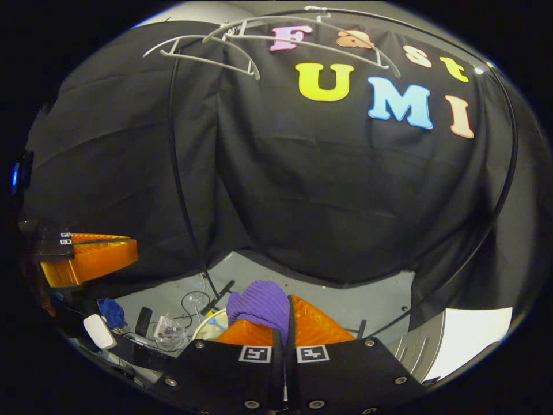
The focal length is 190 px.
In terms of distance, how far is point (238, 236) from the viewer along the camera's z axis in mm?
1340

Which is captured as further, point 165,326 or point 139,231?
point 139,231

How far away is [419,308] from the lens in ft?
2.19

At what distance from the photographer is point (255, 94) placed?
0.85 metres

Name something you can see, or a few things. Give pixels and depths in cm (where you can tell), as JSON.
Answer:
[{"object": "hangers", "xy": [261, 38]}, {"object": "black cloth wall", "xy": [317, 190], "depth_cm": 97.7}, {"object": "grey floor", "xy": [352, 300], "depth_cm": 91.6}, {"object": "white panel", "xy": [467, 337]}]

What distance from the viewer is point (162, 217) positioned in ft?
2.73

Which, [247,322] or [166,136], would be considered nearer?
[247,322]

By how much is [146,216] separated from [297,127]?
3.035 ft

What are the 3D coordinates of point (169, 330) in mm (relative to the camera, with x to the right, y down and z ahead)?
(-506, 636, 560)

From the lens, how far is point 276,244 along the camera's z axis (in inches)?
48.85

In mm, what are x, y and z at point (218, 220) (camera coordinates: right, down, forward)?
(-400, 100, 1228)

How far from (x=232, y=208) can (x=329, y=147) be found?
77.3 cm

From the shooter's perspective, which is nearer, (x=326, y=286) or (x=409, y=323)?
(x=409, y=323)

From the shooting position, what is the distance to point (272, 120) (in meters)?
0.90

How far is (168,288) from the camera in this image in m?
0.88

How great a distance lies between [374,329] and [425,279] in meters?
0.49

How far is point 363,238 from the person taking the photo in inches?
38.69

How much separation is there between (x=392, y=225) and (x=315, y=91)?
3.009 ft
